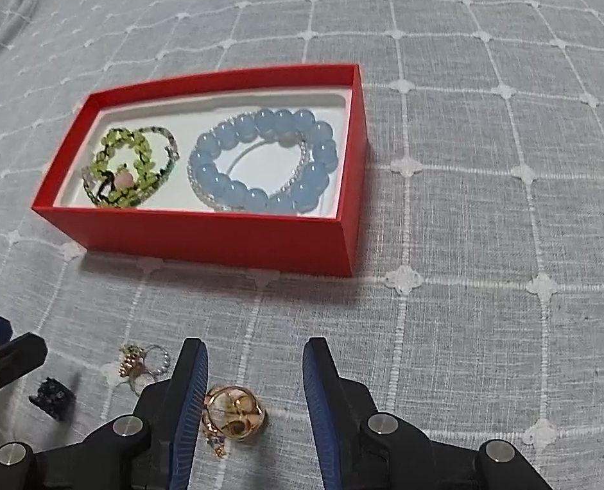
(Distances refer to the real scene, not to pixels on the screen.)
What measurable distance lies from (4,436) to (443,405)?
0.254 meters

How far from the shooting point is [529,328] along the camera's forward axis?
0.157 metres

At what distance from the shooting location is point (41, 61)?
420mm

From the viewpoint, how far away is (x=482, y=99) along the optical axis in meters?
0.229

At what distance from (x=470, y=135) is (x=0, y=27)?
86.4 centimetres

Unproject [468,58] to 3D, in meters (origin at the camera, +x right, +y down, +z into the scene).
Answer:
(0.126, -0.136, 0.250)

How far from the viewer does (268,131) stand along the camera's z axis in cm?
19.3

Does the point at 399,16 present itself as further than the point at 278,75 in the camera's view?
Yes

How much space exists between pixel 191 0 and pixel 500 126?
14.34 inches

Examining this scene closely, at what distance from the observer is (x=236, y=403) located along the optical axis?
0.165m

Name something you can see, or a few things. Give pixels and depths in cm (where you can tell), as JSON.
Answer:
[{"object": "red box", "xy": [206, 236], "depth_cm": 17.9}, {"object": "green bead bracelet", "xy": [128, 162]}, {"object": "dark jewelled ring", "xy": [51, 398]}, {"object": "grey checked bedspread", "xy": [527, 138], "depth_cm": 20.8}, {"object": "blue bead bracelet", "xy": [264, 155]}]

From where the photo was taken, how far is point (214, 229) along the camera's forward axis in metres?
0.170

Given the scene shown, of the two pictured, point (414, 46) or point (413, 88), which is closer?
point (413, 88)

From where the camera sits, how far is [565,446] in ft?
0.419

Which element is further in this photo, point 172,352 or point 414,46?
point 414,46

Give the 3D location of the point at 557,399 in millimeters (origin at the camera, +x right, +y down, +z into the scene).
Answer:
(116, 67, 139)

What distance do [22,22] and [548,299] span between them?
888mm

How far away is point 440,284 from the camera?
0.178 metres
